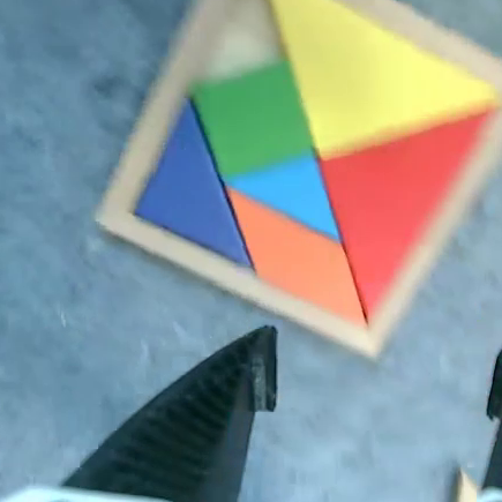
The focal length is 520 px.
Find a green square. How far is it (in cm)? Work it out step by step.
Position in the image: (249, 119)
Endpoints: (205, 132), (300, 106)
Size in pixels = √((300 − 205)² + (132 − 106)²) = 98 px
Real size ≈ 3.5 cm
Depth = focal length × real size ÷ size in pixels = 520 × 3.5 ÷ 98 = 18.6 cm
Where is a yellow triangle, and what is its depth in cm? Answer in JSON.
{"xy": [372, 73], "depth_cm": 18.1}
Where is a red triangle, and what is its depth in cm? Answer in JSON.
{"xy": [394, 200], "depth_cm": 19.1}
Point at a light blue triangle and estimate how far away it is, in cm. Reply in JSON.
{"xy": [284, 187], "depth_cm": 18.9}
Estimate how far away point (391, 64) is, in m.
0.181
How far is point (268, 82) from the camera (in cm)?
18.1
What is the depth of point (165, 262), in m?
0.205
